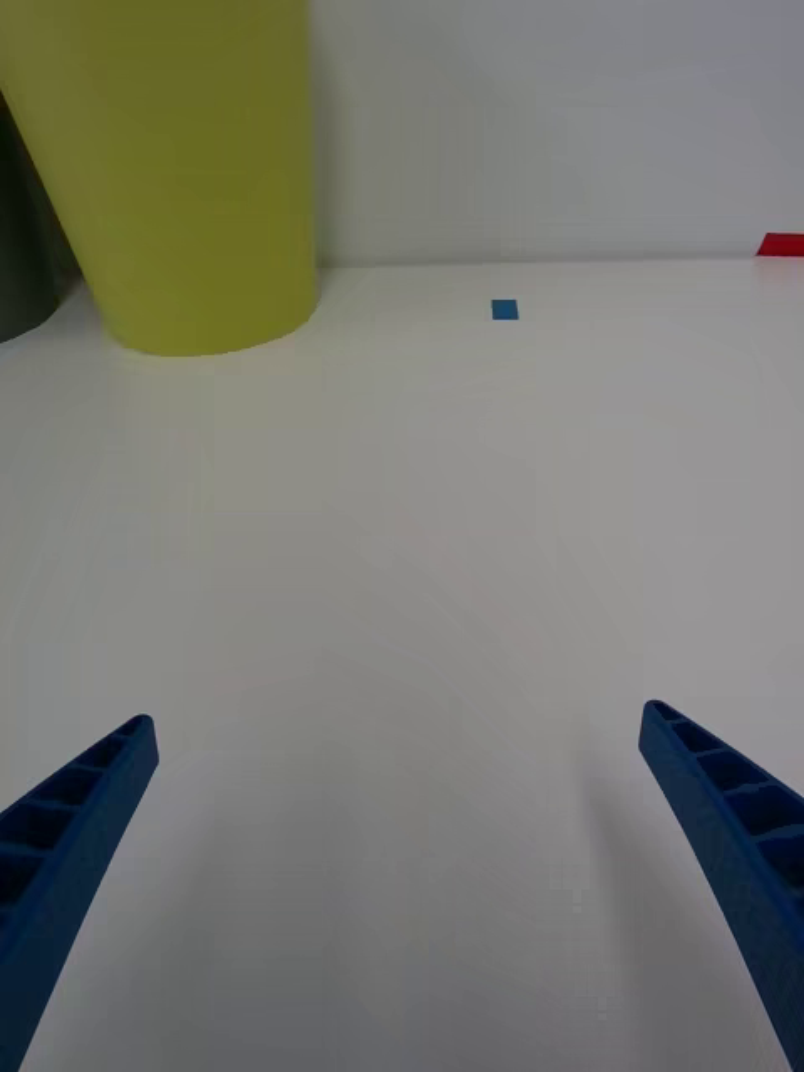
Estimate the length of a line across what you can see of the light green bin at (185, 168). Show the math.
Actual size ≈ 16.7 cm
Opposite edges: (40, 180), (313, 172)
Size in the image = sqrt((313 - 40)^2 + (180 - 172)^2) = 273 px
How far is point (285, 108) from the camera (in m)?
0.385
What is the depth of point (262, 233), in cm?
41.3
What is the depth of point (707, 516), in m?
0.293
